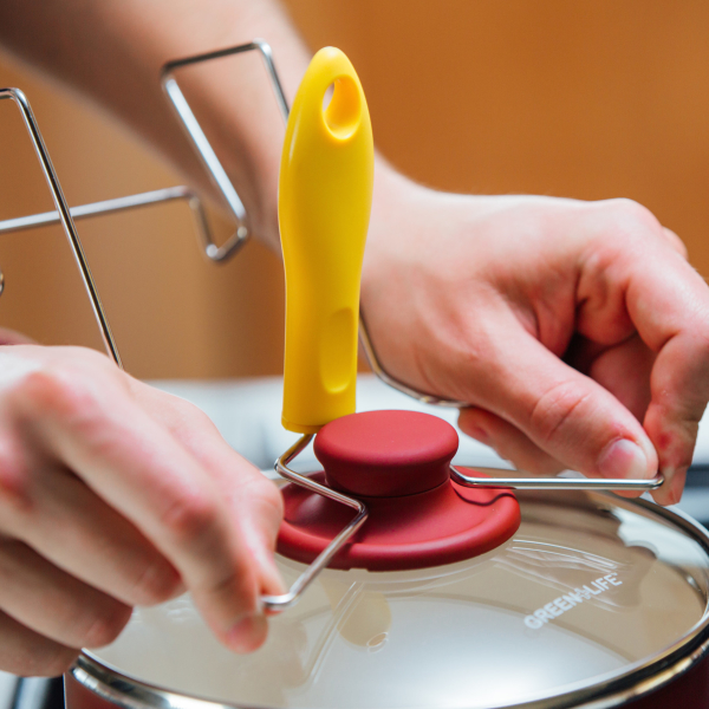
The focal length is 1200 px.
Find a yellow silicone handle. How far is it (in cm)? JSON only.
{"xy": [324, 239], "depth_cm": 35.8}
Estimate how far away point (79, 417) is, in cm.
27.2
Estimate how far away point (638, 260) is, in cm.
45.1
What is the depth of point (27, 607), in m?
0.304
